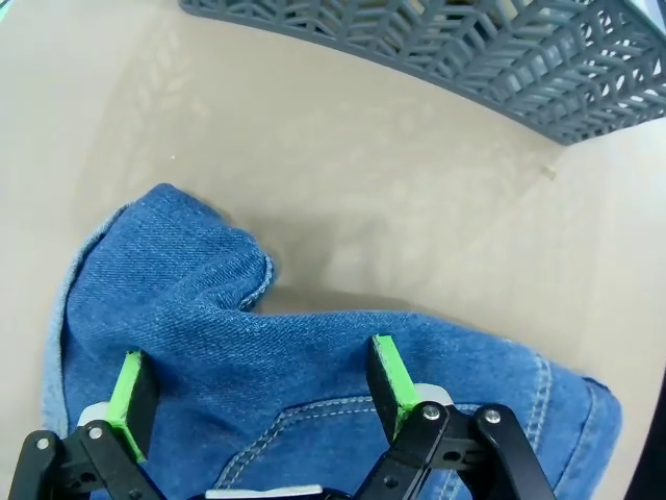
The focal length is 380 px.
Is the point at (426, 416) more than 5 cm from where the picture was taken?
Yes

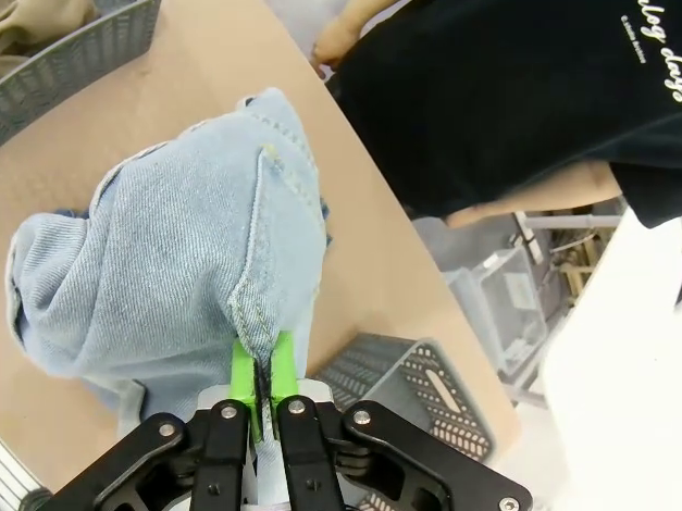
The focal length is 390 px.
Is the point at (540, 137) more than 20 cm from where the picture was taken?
Yes

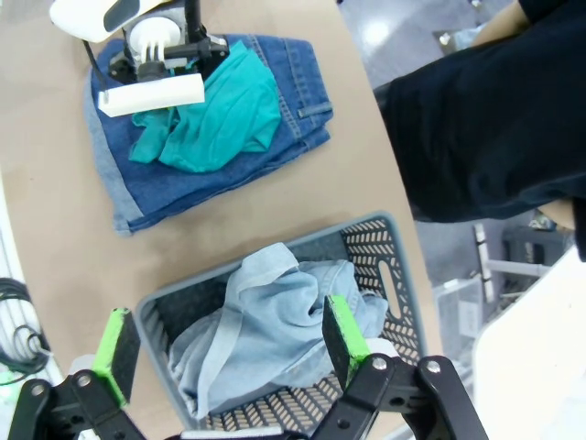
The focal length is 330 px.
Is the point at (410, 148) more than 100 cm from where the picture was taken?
No

